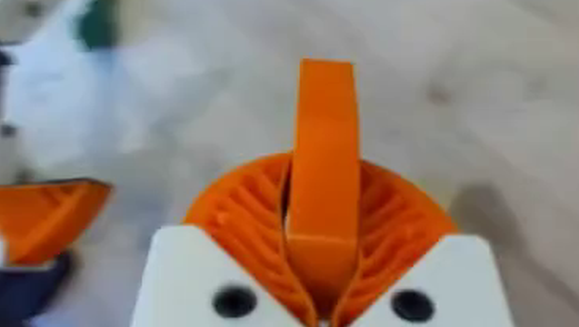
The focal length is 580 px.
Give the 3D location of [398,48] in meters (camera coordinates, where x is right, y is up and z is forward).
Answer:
(0.077, 0.082, 0.404)

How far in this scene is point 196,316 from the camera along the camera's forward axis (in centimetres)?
13.5

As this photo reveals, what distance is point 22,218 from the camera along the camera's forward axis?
0.941ft

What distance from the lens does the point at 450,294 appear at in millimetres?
141

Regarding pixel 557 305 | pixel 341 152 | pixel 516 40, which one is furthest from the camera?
pixel 516 40

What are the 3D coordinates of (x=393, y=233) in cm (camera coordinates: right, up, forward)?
(3.0, -2.0, 16.7)

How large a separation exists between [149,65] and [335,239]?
0.383 metres

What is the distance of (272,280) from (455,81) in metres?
0.270

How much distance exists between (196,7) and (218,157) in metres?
0.141

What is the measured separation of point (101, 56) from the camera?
1.740 feet

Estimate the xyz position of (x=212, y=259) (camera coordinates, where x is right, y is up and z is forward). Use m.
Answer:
(-0.020, -0.025, 0.150)

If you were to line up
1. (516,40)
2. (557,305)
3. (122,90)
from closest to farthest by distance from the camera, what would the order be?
(557,305) < (516,40) < (122,90)

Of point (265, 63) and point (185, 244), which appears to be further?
point (265, 63)

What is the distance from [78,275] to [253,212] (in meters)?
0.360

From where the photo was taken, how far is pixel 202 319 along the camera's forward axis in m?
0.134

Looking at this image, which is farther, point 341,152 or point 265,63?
point 265,63

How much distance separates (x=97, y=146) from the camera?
1.660 ft

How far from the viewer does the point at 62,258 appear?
0.481 meters

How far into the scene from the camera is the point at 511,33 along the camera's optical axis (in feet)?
1.221

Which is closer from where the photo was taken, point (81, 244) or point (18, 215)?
point (18, 215)

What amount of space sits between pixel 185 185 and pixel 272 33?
13.8 centimetres

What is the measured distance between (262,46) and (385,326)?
352mm

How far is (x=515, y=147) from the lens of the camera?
1.158 ft
